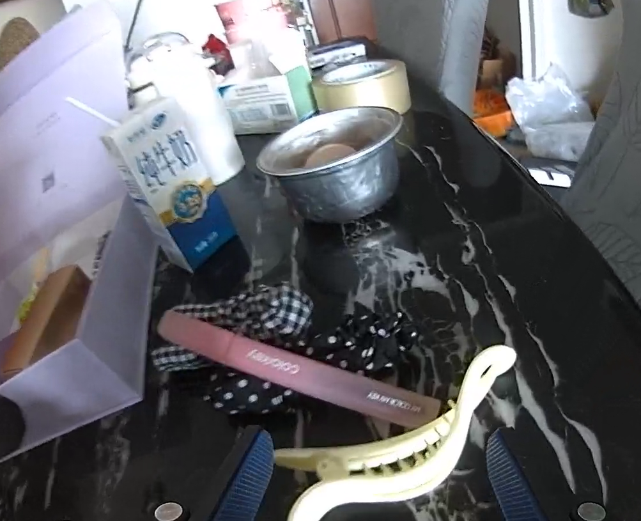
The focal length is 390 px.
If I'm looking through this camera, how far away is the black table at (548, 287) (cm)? 18.2
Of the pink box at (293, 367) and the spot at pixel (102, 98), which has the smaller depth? pink box at (293, 367)
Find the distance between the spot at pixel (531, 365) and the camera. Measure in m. 0.153
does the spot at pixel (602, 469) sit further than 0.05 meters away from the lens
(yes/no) yes
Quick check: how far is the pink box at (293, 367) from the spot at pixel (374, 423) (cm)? 4.3
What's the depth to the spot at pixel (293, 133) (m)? 0.287
